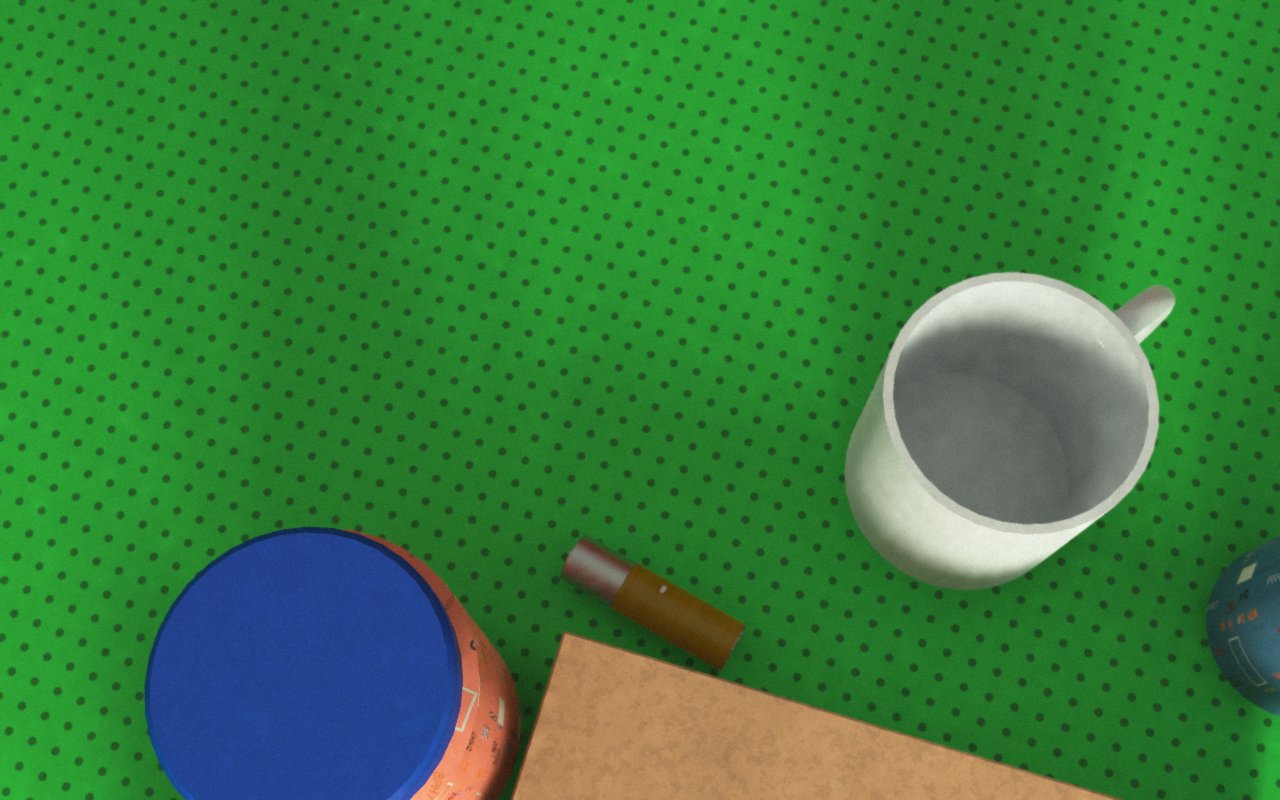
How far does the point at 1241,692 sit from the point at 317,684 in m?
0.32

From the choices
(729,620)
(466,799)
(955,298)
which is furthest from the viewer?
(729,620)

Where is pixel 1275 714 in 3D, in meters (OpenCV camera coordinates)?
(0.218, 0.108, 0.502)

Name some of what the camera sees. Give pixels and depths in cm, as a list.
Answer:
- jar (327, 678): 36.6 cm

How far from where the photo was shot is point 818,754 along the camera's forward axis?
0.44 meters

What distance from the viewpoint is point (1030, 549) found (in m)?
0.45

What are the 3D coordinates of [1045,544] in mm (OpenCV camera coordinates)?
(125, 44, 451)

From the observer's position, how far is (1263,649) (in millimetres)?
469

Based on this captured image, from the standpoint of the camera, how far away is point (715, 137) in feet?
1.89

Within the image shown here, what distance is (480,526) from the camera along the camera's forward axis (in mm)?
531

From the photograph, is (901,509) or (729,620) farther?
(729,620)

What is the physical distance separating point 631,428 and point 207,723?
21.8 cm

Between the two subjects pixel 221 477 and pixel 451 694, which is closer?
pixel 451 694

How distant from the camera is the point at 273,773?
14.14 inches

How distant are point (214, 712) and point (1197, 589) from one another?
0.34 metres

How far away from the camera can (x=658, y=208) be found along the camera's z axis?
0.57 metres

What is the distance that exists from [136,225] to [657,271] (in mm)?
203

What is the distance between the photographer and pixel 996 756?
1.657 feet
